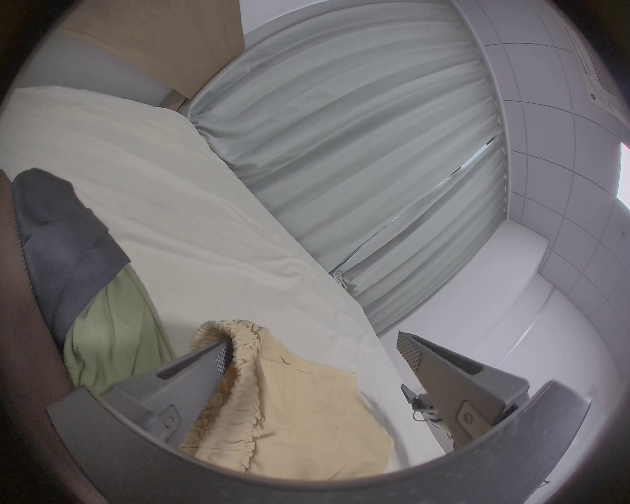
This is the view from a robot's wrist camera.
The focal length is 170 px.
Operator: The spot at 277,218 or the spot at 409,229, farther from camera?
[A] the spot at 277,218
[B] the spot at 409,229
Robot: B
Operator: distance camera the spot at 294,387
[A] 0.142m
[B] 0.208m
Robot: B
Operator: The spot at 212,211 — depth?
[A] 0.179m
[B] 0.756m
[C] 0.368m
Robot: C
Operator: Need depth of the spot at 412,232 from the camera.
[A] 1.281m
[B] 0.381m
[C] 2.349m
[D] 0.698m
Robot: A
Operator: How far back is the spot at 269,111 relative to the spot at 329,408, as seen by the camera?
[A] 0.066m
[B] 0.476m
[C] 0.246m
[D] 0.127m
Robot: B
